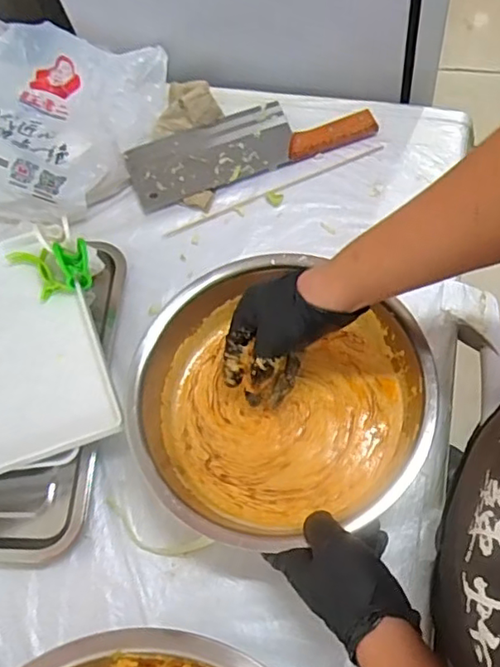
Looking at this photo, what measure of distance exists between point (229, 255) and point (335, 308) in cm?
27.1

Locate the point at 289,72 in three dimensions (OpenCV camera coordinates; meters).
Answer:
(0.060, -0.373, 0.859)

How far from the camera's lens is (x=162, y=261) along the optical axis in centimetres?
73.1

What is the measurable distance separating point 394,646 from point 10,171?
70.1 cm

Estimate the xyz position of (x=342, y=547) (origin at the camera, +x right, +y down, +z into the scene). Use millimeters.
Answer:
(72, 165, 433)

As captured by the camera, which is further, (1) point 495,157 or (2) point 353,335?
(2) point 353,335

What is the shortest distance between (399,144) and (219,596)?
576 mm

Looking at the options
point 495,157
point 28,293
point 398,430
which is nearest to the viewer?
point 495,157

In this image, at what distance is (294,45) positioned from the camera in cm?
82.7

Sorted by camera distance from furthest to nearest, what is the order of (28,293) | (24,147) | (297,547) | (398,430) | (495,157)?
(24,147) > (28,293) > (398,430) > (297,547) > (495,157)

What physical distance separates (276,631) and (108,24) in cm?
80.0

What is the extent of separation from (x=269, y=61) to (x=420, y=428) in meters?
0.59

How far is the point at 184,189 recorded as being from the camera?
0.76 m

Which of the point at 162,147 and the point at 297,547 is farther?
the point at 162,147

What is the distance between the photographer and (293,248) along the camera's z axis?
2.327ft

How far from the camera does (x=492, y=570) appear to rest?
10.51 inches

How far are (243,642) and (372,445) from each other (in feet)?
0.71

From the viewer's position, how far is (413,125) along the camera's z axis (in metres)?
0.75

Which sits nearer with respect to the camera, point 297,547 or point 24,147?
point 297,547

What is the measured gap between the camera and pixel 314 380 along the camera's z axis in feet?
1.95

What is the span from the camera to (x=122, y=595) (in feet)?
1.83

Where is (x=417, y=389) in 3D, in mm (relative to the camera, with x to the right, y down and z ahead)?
(160, 53, 534)

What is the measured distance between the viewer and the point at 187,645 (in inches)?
17.32
